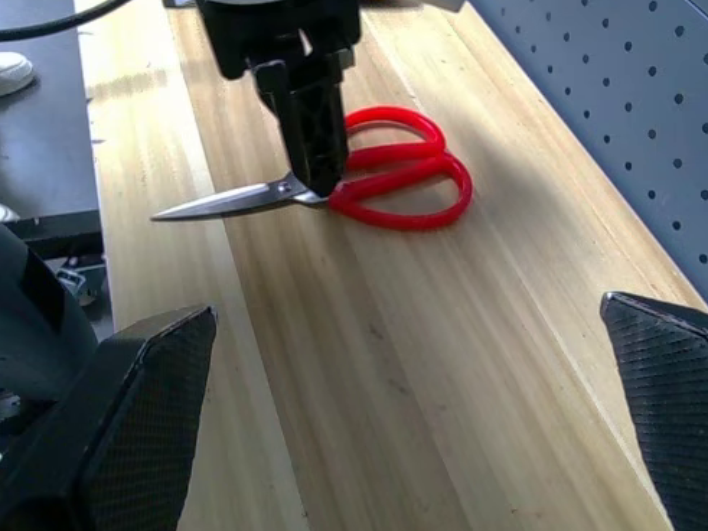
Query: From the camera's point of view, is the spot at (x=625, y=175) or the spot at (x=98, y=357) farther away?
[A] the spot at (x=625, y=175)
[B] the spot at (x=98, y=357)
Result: A
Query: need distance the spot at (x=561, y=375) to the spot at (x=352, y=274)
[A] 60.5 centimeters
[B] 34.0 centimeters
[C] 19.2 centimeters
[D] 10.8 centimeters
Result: D
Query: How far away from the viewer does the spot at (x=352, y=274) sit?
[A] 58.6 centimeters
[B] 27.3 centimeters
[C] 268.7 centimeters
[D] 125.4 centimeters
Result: B
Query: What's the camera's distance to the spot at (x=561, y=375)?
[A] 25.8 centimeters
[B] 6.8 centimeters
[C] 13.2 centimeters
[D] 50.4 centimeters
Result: A
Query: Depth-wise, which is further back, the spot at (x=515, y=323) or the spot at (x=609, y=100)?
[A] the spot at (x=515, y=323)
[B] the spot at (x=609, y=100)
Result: B
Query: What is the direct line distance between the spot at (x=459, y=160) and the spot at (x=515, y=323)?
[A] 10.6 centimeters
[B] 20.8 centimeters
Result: A
